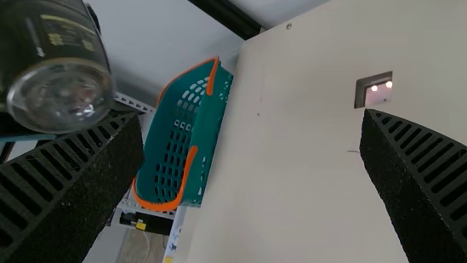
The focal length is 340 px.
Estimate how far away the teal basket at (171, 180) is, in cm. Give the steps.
True size ≈ 38.6 cm
Opposite edges: (161, 211), (204, 62)
Apparent size = √((204 - 161)² + (211 - 62)²) = 155 px
Distance from the camera = focal length · true size / apparent size = 340 · 38.6 / 155 = 84.7 cm
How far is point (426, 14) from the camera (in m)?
0.481
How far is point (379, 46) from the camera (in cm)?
52.3
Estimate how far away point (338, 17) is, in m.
0.620
